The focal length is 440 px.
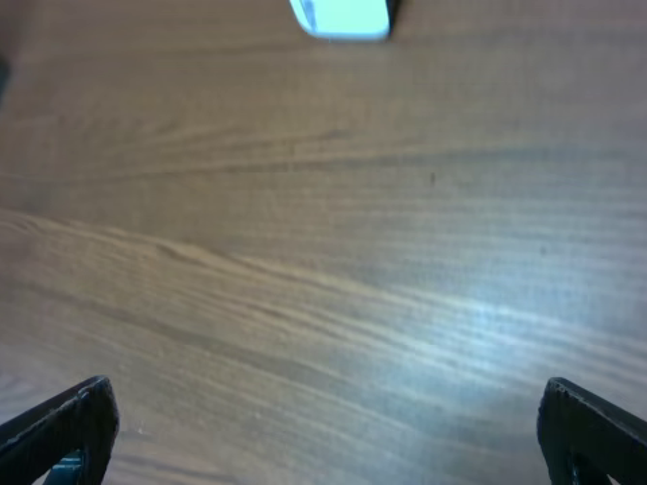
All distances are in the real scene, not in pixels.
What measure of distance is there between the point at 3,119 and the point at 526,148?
62.1 cm

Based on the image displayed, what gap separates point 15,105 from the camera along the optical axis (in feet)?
1.833

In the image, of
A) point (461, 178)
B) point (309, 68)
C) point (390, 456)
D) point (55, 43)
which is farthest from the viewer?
point (55, 43)

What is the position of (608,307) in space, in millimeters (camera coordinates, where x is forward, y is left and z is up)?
(266, -175, -40)

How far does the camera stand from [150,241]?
1.356 ft

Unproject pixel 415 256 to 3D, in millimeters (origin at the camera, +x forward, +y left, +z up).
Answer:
(318, -67, -10)

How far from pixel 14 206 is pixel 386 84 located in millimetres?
444

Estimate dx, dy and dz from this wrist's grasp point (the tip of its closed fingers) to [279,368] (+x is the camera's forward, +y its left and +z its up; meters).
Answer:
(0.238, 0.033, -0.061)

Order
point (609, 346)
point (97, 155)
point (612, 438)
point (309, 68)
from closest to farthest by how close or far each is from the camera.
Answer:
point (612, 438), point (609, 346), point (309, 68), point (97, 155)

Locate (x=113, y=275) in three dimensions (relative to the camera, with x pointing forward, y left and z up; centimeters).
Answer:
(41.9, 20.1, -3.2)

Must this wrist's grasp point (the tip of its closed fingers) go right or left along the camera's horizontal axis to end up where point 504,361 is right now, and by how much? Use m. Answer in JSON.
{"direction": "right", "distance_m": 0.116}

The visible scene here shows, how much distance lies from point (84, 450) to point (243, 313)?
0.901 ft

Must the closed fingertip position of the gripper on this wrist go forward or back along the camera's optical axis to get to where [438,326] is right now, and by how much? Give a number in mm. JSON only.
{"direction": "forward", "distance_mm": 204}

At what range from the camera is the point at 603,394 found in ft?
0.838

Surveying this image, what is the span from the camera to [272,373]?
0.334 m

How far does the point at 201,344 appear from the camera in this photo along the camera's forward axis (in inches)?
14.31

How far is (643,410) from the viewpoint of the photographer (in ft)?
0.808

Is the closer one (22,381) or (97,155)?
(22,381)

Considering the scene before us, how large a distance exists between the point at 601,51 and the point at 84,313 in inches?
19.24

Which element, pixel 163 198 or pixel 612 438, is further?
pixel 163 198

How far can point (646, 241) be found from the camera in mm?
268

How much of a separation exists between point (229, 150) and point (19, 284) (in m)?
0.277

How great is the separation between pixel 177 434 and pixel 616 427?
34.7 centimetres

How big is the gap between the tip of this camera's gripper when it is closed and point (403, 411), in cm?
21.9

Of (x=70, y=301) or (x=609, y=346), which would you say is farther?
(x=70, y=301)

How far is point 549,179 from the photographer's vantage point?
298 mm

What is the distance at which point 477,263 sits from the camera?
301mm
